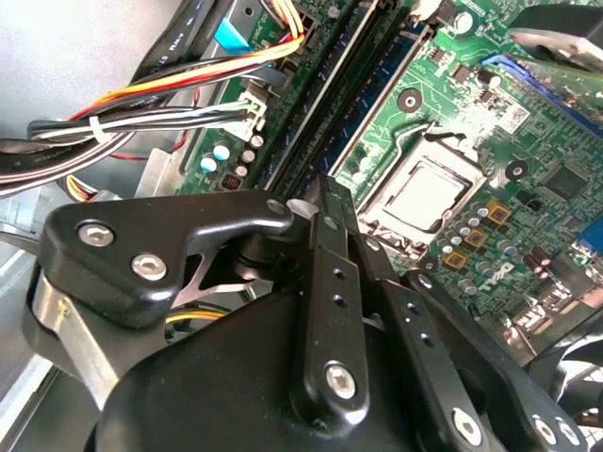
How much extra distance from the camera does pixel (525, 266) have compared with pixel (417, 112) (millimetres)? 55 millimeters
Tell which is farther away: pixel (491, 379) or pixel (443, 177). pixel (443, 177)
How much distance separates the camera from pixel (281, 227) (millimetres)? 114 millimeters
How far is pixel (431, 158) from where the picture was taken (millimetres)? 192 millimeters
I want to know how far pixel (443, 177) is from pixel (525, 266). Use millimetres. 95 millimeters
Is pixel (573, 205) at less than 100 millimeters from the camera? nope
